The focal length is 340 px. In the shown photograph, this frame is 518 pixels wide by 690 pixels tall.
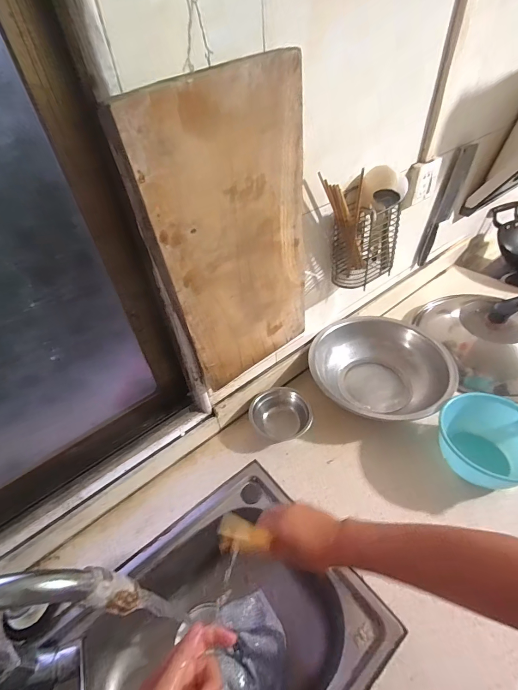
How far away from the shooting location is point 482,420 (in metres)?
0.685

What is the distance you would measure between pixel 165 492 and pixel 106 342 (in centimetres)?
32.0

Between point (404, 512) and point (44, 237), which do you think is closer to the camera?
point (44, 237)

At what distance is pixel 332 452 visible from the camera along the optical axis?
702 millimetres

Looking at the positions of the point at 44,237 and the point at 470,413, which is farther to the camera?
the point at 470,413

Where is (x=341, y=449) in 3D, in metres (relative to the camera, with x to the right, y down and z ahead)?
(0.175, 0.220, 0.706)

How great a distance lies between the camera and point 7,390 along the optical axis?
51.3 centimetres

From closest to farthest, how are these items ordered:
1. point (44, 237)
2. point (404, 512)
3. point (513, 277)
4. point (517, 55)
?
1. point (44, 237)
2. point (404, 512)
3. point (517, 55)
4. point (513, 277)

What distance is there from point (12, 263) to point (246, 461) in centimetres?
52.8

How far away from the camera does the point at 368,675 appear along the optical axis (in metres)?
0.465

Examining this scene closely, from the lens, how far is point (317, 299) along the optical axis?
0.795 m

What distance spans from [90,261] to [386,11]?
578 mm

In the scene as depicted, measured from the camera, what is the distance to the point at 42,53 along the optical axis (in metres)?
0.337

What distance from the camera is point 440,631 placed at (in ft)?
1.591

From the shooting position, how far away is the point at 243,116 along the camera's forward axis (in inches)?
15.51

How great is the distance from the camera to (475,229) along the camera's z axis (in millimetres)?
1210

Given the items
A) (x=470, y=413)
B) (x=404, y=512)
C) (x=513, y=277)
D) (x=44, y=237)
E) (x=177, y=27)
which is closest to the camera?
(x=177, y=27)

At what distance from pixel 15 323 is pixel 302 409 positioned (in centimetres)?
54.3

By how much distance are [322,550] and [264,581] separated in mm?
389

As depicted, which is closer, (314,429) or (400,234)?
(314,429)

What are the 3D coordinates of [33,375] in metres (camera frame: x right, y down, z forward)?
(-0.349, 0.047, 0.519)

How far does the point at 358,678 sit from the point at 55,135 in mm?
800

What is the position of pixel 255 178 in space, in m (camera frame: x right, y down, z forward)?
(-0.005, -0.223, 0.448)
